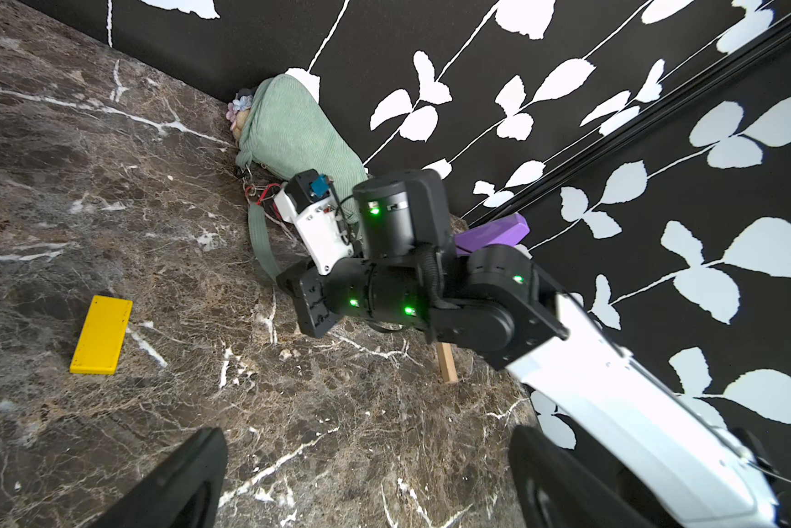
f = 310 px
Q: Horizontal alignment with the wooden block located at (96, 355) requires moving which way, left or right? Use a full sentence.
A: Relative to my fingers, the wooden block located at (96, 355) is on my left.
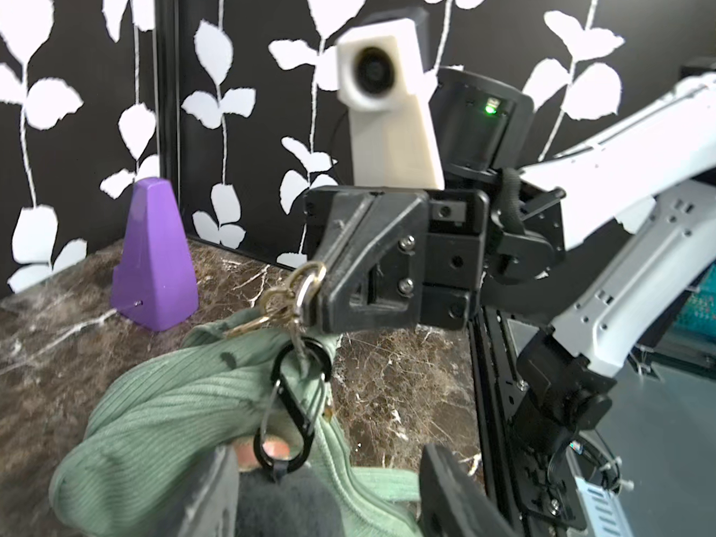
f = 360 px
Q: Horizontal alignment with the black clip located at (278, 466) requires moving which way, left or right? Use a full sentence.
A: Relative to my fingers, the black clip located at (278, 466) is on my left.
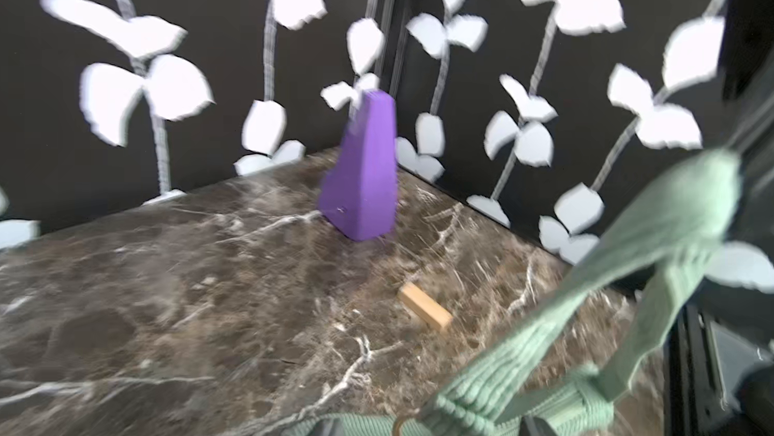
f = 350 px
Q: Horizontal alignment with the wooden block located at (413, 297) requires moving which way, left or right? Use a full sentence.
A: Relative to my fingers, the wooden block located at (413, 297) is on my left.
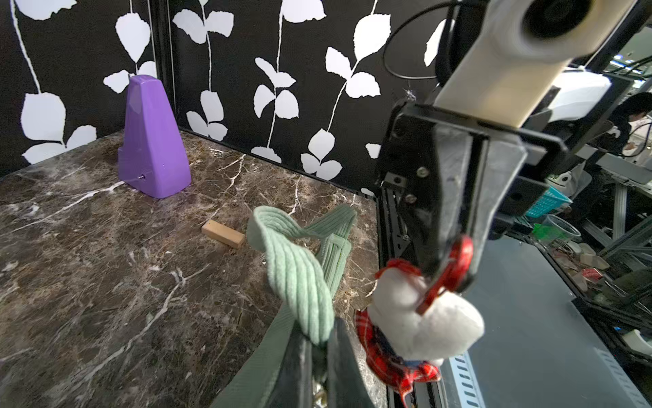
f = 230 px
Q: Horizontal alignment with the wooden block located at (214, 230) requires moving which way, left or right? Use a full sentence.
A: Relative to my fingers, the wooden block located at (214, 230) is on my left.
